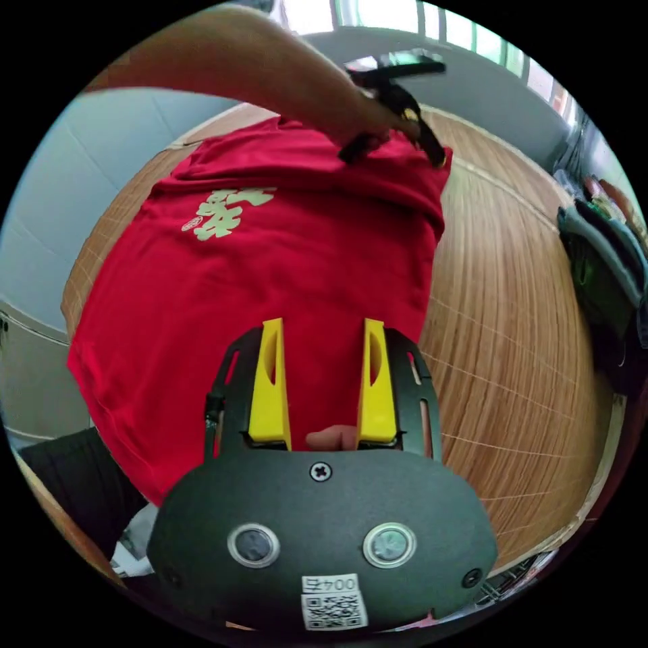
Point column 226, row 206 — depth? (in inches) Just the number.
8.2
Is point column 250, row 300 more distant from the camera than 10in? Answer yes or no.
No.
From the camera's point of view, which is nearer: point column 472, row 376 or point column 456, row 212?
point column 472, row 376
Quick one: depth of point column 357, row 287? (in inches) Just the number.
6.3
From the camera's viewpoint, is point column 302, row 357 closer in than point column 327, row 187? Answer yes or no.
Yes.
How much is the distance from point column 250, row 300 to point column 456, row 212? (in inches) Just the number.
11.7
